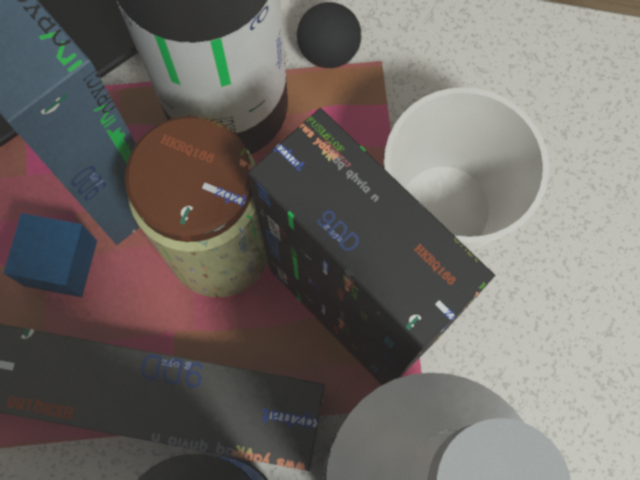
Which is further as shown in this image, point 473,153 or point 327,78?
point 327,78

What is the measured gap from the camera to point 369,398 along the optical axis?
12.19 inches

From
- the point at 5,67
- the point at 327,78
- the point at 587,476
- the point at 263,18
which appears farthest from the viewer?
the point at 327,78

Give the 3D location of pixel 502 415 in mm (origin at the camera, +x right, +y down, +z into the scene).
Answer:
(61, 59, 292)

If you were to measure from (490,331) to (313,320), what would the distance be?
0.338 ft

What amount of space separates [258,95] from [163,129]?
84 millimetres

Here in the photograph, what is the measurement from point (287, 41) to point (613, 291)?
25.2 cm

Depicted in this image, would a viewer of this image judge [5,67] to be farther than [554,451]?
Yes

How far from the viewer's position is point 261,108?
18.96 inches

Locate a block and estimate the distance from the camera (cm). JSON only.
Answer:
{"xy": [51, 255], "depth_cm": 48.1}

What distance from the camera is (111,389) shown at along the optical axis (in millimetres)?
459

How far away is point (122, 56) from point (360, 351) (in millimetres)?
237

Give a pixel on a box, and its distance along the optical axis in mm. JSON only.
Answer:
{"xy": [360, 248], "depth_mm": 337}

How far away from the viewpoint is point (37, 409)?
45.6 cm

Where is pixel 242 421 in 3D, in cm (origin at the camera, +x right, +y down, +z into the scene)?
(-4.0, 9.4, 45.5)

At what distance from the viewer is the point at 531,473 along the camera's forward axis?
19.5 cm

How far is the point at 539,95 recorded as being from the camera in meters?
0.547

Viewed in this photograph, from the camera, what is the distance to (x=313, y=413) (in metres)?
0.456

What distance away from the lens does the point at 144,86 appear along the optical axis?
545 mm
